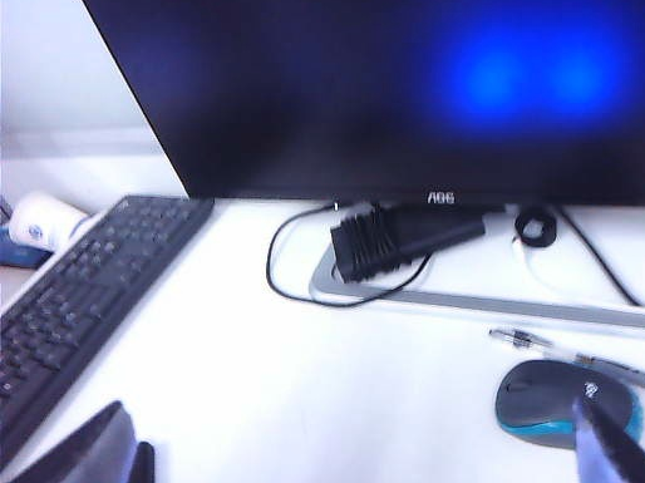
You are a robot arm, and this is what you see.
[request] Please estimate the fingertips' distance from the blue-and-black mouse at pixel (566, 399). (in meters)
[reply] 0.323 m.
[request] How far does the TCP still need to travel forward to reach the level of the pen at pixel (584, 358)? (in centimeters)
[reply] Estimated 23.7 cm.
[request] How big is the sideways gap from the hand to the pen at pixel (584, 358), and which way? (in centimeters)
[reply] 13.5 cm right to line up with the pen at pixel (584, 358).
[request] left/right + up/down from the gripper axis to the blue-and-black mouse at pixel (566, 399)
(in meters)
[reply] To line the gripper up with the blue-and-black mouse at pixel (566, 399) in its own frame, it should move 0.109 m right and 0.239 m down.
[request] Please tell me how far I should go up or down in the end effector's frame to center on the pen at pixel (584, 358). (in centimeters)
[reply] The gripper's vertical error to the pen at pixel (584, 358), expressed in its own frame, is 25.6 cm down.
